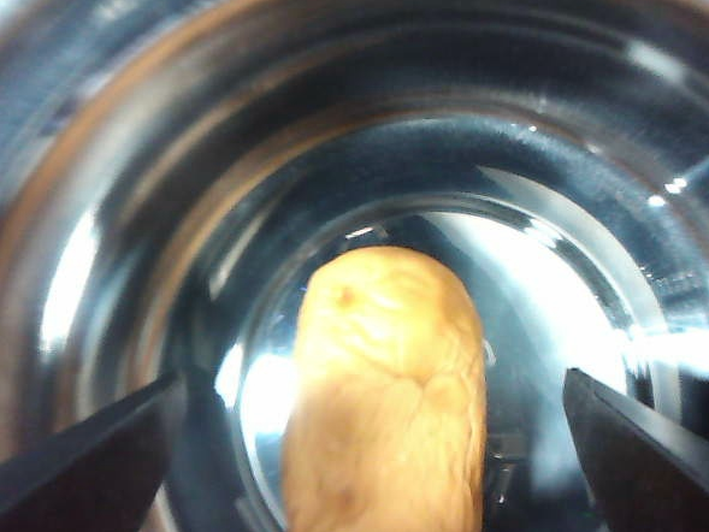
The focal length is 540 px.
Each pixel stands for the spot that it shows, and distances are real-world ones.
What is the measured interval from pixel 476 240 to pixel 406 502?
0.093 m

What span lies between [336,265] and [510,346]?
0.079m

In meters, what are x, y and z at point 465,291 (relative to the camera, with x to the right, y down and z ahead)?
(0.028, 0.007, 0.138)

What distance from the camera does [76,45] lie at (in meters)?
0.107

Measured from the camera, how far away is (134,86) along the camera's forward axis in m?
0.119

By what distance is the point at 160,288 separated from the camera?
0.529ft

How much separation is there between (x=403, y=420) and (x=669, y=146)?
89mm

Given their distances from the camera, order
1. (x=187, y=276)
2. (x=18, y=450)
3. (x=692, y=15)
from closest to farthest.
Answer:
(x=692, y=15) < (x=18, y=450) < (x=187, y=276)

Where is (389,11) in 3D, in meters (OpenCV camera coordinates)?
(0.008, -0.056, 0.120)

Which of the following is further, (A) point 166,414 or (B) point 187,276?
(B) point 187,276

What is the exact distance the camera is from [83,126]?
0.390 ft

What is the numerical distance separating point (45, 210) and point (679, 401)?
17.1 centimetres

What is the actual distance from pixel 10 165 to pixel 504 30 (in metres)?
0.109

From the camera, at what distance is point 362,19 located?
12.1 cm

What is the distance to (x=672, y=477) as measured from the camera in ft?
0.251

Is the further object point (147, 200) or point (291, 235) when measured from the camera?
point (291, 235)

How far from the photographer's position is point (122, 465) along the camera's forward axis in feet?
0.295

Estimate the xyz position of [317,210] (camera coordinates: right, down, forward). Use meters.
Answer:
(-0.012, -0.018, 0.175)

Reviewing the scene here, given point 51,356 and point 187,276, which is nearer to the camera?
point 51,356

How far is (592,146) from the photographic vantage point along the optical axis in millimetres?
141

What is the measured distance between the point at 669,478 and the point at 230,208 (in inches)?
5.00

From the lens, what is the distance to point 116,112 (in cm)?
12.1

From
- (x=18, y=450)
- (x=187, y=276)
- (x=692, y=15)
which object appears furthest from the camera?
(x=187, y=276)
